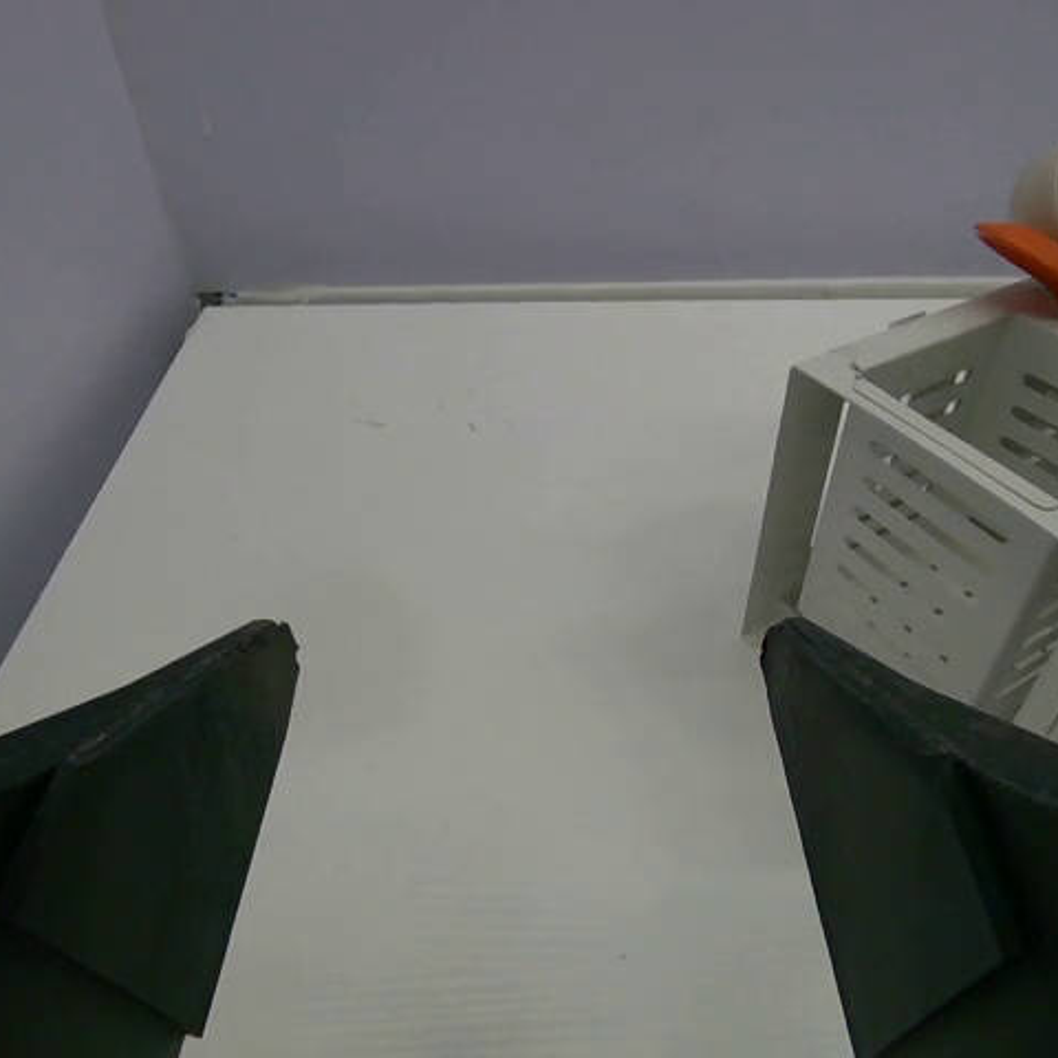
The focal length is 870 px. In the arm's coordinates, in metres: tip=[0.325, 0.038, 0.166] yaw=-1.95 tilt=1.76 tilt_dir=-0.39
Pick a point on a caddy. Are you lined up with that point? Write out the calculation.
Caddy: at (1019, 508)
Going straight down, the gripper lands at: (556, 1010)
Offset right in the picture ≈ 0.121 m
Offset up in the picture ≈ 0.067 m
Picture right, in the arm's axes = (cos(yaw), sin(yaw)) = (cos(-1.95), sin(-1.95)) = (-0.370, -0.929)
Picture up, in the arm's axes = (-sin(yaw), cos(yaw)) = (0.929, -0.370)
Move = offset right × picture right + offset up × picture up = 0.121 × (-0.370, -0.929) + 0.067 × (0.929, -0.370) = (0.017, -0.137) m
Goal = tip + move = (0.325, 0.038) + (0.017, -0.137) = (0.342, -0.099) m
Distance to move = √(0.017² + (-0.137)²) = 0.138 m
Lined up (within 0.02 m)? 0.138 ≥ 0.02, so no
